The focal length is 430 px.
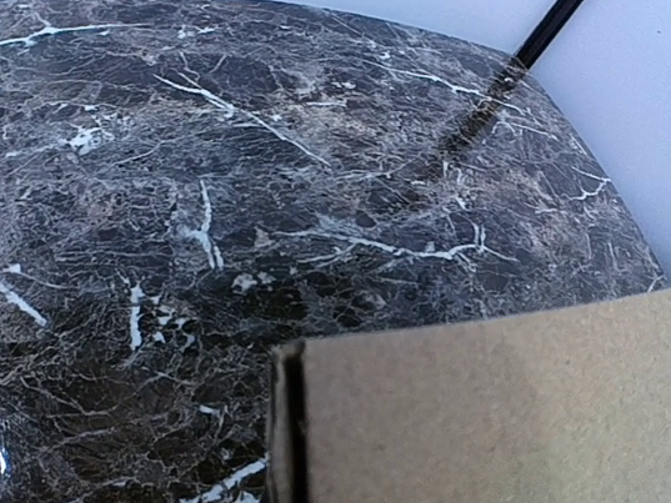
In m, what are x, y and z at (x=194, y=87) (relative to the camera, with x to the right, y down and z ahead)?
(-0.119, -0.140, 0.334)

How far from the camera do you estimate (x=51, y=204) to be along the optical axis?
23.2 centimetres

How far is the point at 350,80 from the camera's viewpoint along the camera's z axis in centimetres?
42.4

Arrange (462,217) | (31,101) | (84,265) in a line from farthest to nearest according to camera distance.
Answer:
(462,217) → (31,101) → (84,265)

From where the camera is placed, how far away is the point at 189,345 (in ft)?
0.75

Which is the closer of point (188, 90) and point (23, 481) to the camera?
point (23, 481)

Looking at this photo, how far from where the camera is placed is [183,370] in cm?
21.9

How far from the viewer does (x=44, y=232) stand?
222 millimetres

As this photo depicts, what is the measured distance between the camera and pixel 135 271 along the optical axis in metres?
0.24

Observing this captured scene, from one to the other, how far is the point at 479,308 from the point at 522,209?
0.521 feet

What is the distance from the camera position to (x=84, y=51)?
0.31 metres

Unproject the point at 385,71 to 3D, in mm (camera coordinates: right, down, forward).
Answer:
(60, -207, 464)

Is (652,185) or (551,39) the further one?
(551,39)

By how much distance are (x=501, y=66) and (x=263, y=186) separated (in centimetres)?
53.3

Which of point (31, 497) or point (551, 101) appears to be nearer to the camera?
point (31, 497)

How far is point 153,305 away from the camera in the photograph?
230 mm

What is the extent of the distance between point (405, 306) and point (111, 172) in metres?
0.23

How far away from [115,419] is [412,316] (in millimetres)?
204

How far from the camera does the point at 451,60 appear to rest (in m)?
0.56

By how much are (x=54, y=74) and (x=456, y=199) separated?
0.38 m

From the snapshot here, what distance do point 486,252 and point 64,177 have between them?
342 millimetres

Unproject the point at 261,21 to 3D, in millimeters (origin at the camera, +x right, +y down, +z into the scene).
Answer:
(-79, -257, 428)

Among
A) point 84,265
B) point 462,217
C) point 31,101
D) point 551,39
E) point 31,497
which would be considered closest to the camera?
point 31,497
